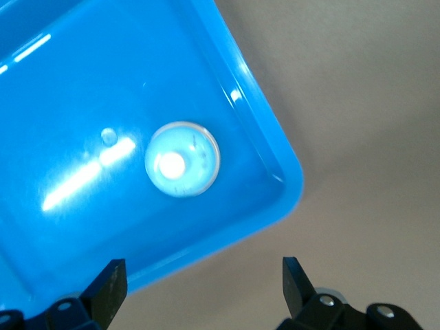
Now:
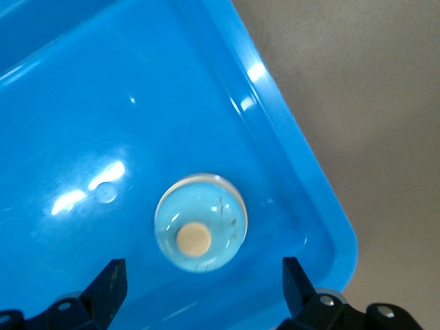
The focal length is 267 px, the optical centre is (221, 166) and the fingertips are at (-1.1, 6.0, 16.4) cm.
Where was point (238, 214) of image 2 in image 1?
[209, 149]
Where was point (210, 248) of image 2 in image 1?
[186, 173]
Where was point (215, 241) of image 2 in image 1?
[190, 169]
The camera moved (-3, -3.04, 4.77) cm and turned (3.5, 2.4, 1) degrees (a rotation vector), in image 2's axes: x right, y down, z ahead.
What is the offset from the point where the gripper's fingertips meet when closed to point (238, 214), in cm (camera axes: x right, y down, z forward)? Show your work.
In image 1: (209, 149)
Lens distortion: small
With the camera's turn undone = (209, 149) rotated by (-3.5, -2.4, -1) degrees = (198, 166)
Disparity in y = 166 - 214 = -48 px
Pixels from centre = 166 - 166 = 0 px
Depth = (focal length × move down - pixels from centre × move ahead) / disparity = (267 × (-3.04) - 0 × 4.77) / (-48) = (-811.68 - 0) / (-48) = -811.68 / (-48) = 16.9 cm
Right of the camera = (x - centre x) × depth / focal length = (238 - 221) × 16.9 / 267 = 1.1 cm
Down from the camera = (y - centre y) × depth / focal length = (214 - 166) × 16.9 / 267 = 3.0 cm
Offset = (right, down, depth) - fingertips = (1.1, 3.0, 16.9) - (-1.1, 6.0, 16.4) = (2.2, -3.0, 0.5) cm
Is that point where the fingertips would close? no
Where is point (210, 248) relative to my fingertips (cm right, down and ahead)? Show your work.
In image 1: (186, 173)
Lens distortion: small
With the camera's turn undone = (186, 173) rotated by (-3.5, -2.4, -1) degrees = (175, 190)
Disparity in y = 190 - 248 = -58 px
Pixels from centre = 190 - 166 = 24 px
Depth = (focal length × move down - pixels from centre × move ahead) / disparity = (267 × (-3.04) - 24 × 4.77) / (-58) = (-811.68 - 114.48) / (-58) = -926.16 / (-58) = 16.0 cm
Right of the camera = (x - centre x) × depth / focal length = (210 - 221) × 16.0 / 267 = -0.7 cm
Down from the camera = (y - centre y) × depth / focal length = (248 - 166) × 16.0 / 267 = 4.9 cm
Offset = (right, down, depth) - fingertips = (-0.7, 4.9, 16.0) - (-1.1, 6.0, 16.4) = (0.4, -1.1, -0.4) cm
Is that point where the fingertips would close? maybe
